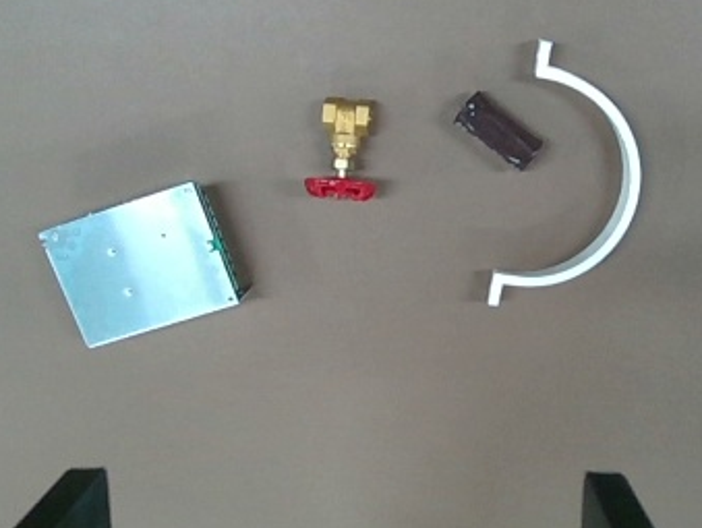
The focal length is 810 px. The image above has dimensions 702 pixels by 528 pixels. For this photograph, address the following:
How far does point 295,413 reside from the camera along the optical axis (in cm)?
67.6

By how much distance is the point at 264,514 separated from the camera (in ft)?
2.318

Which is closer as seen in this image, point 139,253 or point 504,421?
point 139,253

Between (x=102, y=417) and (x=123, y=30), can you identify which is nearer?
(x=123, y=30)

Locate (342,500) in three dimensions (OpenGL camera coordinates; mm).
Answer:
(-6, -199, -693)

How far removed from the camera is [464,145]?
0.596 meters

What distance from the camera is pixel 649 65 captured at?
0.563 metres

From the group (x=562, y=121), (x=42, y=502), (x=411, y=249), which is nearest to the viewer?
(x=42, y=502)

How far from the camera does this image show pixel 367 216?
621 millimetres

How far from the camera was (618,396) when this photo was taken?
2.088 ft

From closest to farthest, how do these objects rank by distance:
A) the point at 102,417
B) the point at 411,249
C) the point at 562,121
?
the point at 562,121
the point at 411,249
the point at 102,417

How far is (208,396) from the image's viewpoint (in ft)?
2.235

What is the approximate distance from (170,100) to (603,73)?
32.5cm

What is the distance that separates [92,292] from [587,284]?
380 millimetres

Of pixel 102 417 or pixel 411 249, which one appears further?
pixel 102 417

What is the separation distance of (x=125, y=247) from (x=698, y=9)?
0.454m

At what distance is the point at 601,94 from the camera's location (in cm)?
55.0

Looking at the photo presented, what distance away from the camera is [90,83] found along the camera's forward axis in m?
0.619

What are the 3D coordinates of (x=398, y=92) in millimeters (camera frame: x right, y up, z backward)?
(36, 128, -591)

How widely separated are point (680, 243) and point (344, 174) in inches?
10.20

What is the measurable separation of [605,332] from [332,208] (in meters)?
0.235

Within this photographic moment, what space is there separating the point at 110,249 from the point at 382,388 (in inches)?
9.40

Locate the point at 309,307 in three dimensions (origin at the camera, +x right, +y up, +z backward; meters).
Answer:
(-0.032, -0.034, -0.648)
